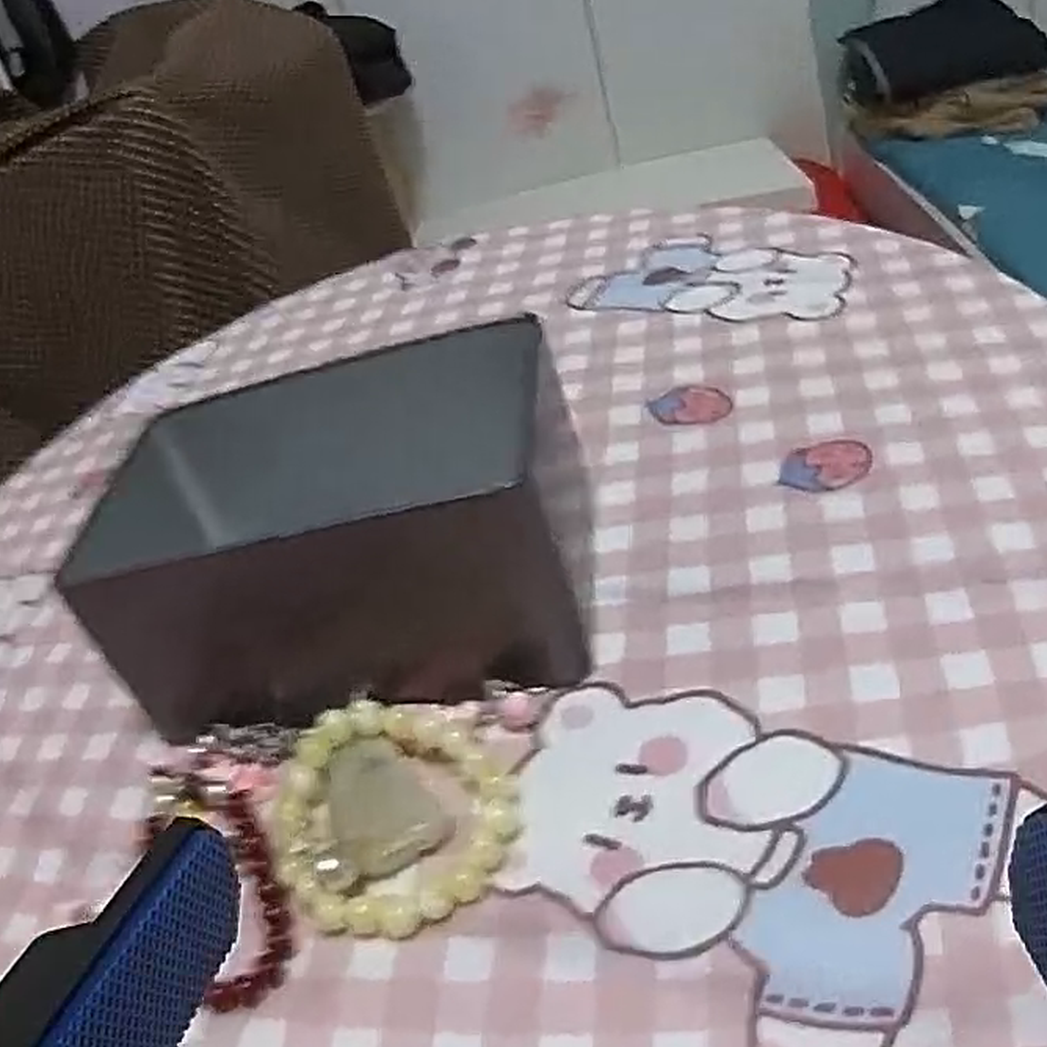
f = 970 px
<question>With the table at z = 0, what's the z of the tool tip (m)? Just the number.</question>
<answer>0.081</answer>
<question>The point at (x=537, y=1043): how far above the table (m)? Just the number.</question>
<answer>0.000</answer>
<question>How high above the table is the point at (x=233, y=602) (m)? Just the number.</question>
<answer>0.049</answer>
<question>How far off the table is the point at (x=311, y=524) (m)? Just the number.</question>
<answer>0.067</answer>
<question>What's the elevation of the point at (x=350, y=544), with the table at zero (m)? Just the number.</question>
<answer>0.060</answer>
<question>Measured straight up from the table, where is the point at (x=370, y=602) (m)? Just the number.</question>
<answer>0.041</answer>
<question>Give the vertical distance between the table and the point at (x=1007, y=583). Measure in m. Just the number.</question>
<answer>0.000</answer>
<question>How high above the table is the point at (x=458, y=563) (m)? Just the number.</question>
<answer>0.048</answer>
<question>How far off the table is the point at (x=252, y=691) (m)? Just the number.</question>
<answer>0.017</answer>
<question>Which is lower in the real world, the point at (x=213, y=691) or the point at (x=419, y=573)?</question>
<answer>point at (x=213, y=691)</answer>
